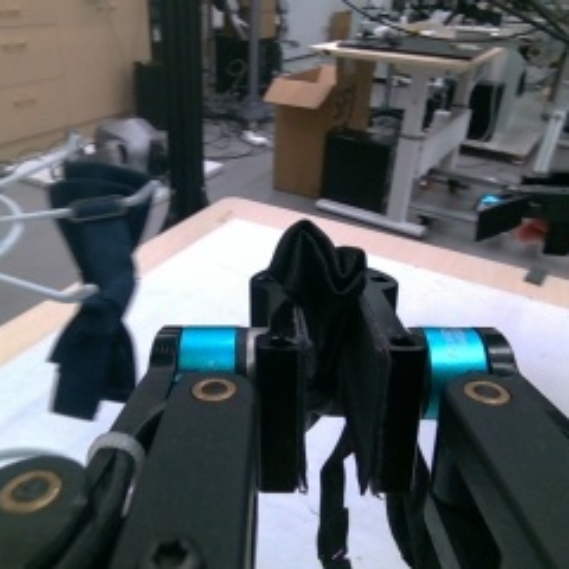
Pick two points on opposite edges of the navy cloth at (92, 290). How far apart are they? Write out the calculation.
Real size ≈ 11.1 cm
Endpoints: (82, 418), (102, 165)
Apparent size = √((102 − 82)² + (418 − 165)²) = 254 px
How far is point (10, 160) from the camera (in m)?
2.72
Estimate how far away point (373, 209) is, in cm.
223.5
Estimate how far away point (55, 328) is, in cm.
50.8
